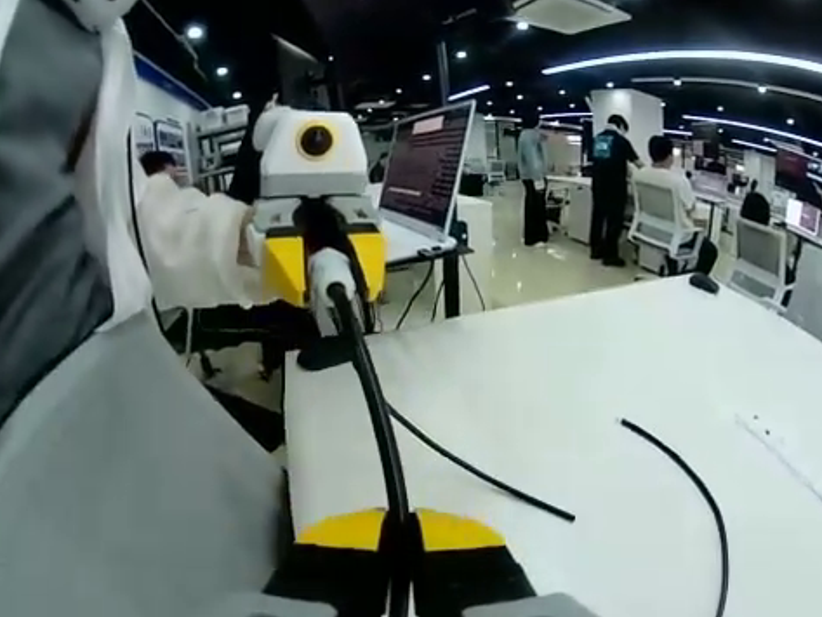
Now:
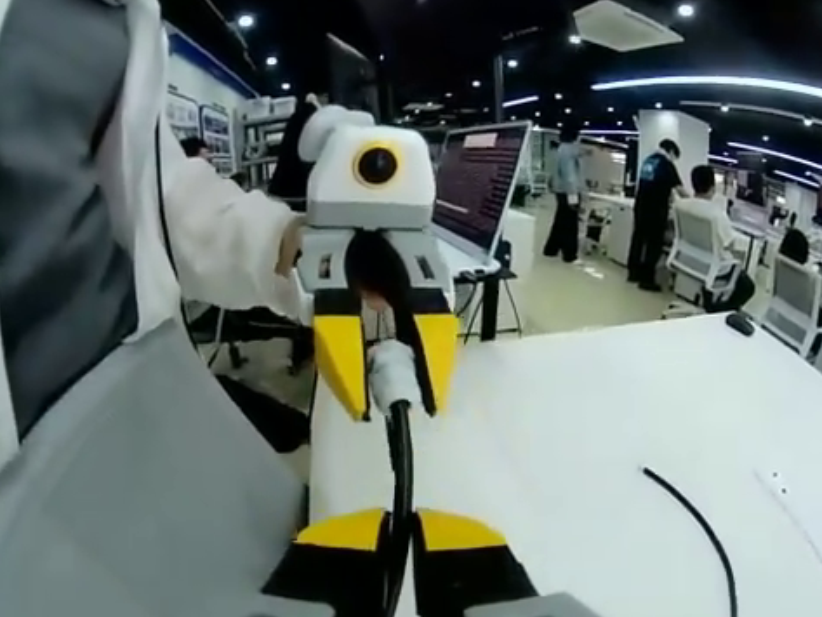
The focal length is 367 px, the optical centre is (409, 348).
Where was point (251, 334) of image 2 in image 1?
[221, 341]
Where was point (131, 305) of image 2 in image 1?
[102, 296]
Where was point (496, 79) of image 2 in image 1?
[440, 65]
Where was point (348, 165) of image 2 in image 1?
[292, 143]
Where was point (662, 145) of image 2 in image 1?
[611, 120]
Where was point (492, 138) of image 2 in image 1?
[439, 121]
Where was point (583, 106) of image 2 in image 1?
[534, 92]
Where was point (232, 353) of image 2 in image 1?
[203, 363]
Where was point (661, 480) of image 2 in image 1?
[639, 430]
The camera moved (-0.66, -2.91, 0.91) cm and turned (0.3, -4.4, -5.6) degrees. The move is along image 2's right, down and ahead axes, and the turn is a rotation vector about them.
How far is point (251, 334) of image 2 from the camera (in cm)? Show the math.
In image 1: (221, 341)
Lens distortion: too large to triangulate
Depth by eye ≈ 131.7 cm
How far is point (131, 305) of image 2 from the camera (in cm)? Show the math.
In image 1: (102, 296)
Lens distortion: too large to triangulate
Depth by eye ≈ 21.8 cm
